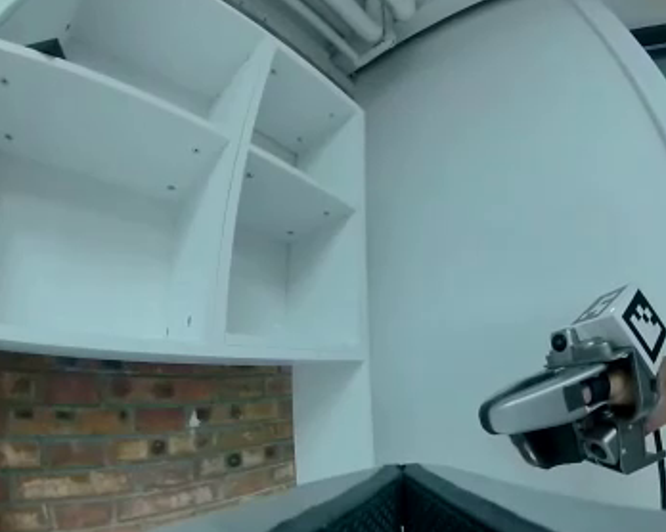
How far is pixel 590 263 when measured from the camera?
53.9cm

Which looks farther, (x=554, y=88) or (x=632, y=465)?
(x=554, y=88)

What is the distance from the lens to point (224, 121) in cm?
55.2

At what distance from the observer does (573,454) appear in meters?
0.163

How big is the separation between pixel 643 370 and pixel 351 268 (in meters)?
0.525

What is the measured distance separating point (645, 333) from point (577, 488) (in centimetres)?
59.8

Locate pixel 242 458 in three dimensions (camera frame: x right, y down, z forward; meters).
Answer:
(-0.243, 0.455, 0.610)

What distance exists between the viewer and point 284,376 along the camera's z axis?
77.0 centimetres

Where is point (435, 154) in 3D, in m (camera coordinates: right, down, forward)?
(0.350, -0.414, 0.989)

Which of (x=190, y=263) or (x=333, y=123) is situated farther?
(x=333, y=123)

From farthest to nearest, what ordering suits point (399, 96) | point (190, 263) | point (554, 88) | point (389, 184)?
point (399, 96) → point (389, 184) → point (554, 88) → point (190, 263)

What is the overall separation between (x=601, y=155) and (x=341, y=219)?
28.71 inches

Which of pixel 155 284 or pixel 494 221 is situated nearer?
pixel 155 284

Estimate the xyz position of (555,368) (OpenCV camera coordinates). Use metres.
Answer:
(0.214, 0.093, 0.213)

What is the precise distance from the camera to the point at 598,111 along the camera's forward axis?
608mm

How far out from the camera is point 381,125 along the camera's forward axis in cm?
124.5

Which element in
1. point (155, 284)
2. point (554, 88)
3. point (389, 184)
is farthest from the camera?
point (389, 184)

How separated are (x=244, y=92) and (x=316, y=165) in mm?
321

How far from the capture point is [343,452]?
518 millimetres

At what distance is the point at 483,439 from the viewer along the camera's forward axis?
59.4 centimetres

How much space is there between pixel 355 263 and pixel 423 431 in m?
0.546

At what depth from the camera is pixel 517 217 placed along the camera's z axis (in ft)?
2.339

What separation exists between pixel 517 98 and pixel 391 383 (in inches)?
41.49
